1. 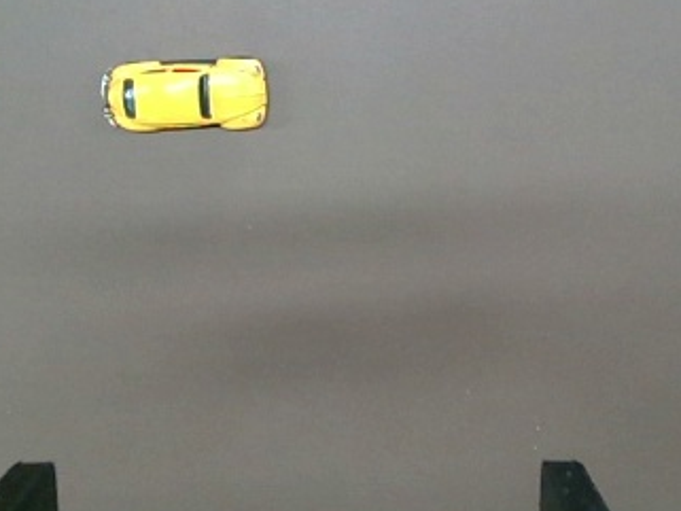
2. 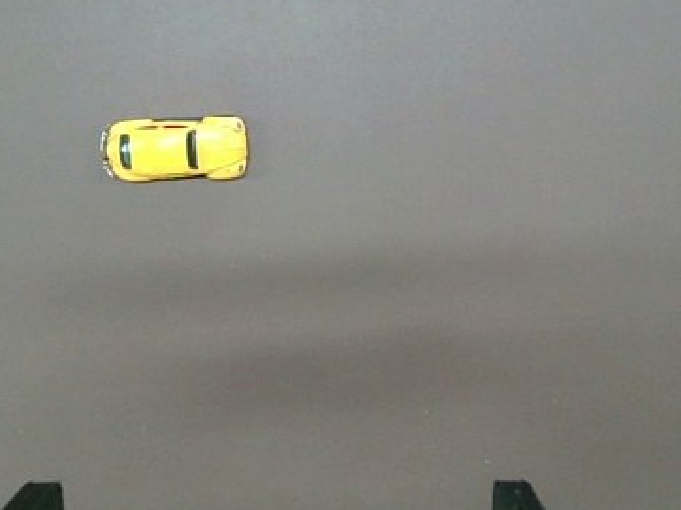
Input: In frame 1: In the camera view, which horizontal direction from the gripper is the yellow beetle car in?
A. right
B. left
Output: B. left
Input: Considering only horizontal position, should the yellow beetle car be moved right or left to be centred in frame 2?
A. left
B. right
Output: B. right
